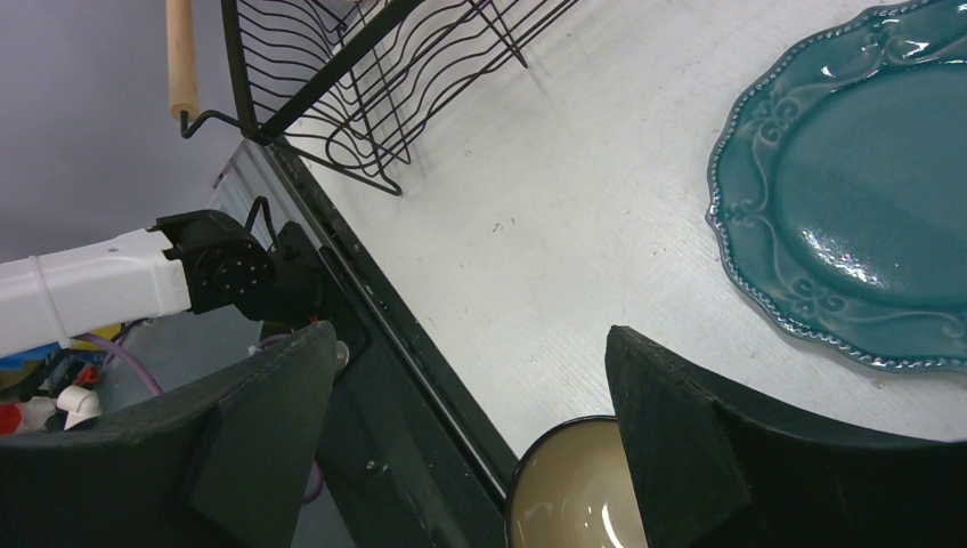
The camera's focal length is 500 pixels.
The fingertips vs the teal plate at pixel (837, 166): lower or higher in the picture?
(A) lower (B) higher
(A) lower

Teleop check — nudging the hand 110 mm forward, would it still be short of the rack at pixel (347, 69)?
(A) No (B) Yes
(B) Yes

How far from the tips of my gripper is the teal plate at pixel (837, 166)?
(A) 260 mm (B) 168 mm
(A) 260 mm

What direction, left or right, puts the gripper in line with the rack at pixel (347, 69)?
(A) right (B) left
(B) left

